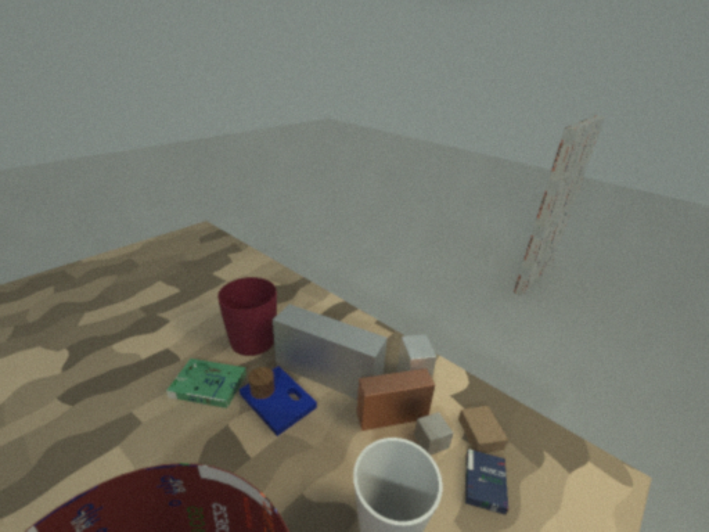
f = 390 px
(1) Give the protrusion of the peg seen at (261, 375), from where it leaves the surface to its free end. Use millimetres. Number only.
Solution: 29
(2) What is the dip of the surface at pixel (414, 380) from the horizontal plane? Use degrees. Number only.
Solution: 2
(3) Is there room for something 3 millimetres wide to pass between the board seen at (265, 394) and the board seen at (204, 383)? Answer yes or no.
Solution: yes
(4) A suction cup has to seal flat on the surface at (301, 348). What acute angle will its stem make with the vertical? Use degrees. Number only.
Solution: 90
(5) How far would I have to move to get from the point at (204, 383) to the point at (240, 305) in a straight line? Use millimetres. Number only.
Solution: 150
